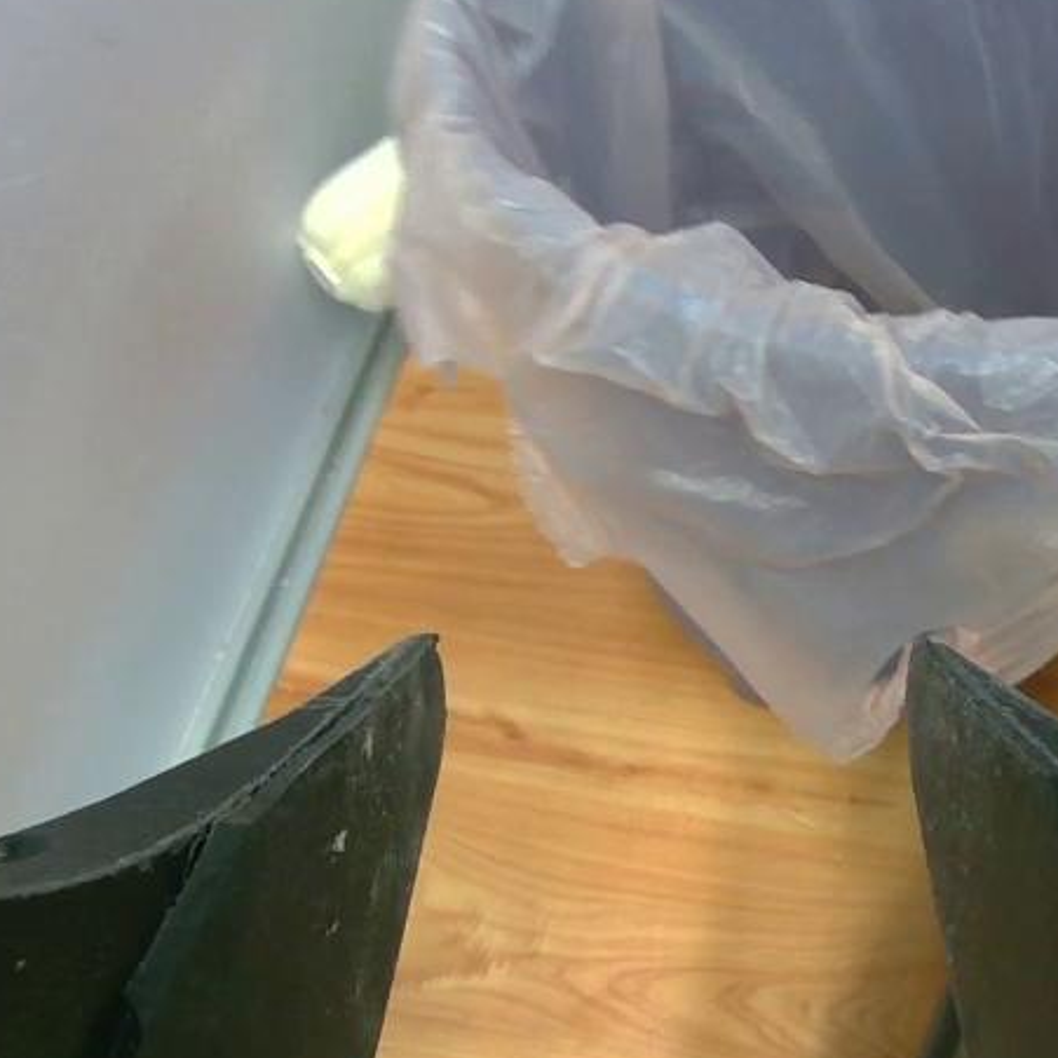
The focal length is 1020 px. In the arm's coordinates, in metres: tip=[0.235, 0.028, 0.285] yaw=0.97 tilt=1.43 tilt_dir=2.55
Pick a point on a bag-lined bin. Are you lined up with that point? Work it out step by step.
Bag-lined bin: pixel (984, 341)
Going straight down, the gripper lands at: (744, 962)
Gap right in the picture: about 0.052 m
Gap up in the picture: about 0.055 m
Picture right, in the arm's axes = (cos(yaw), sin(yaw)) = (cos(0.97), sin(0.97)) = (0.565, 0.825)
Picture up, in the arm's axes = (-sin(yaw), cos(yaw)) = (-0.825, 0.565)
Move = gap right * picture right + gap up * picture up = 0.052 * (0.565, 0.825) + 0.055 * (-0.825, 0.565) = (-0.016, 0.074) m
Target = tip + move = (0.235, 0.028) + (-0.016, 0.074) = (0.219, 0.102) m
Distance to move = sqrt((-0.016)^2 + 0.074^2) = 0.076 m
Lined up (within 0.02 m)? 0.076 >= 0.02, so no
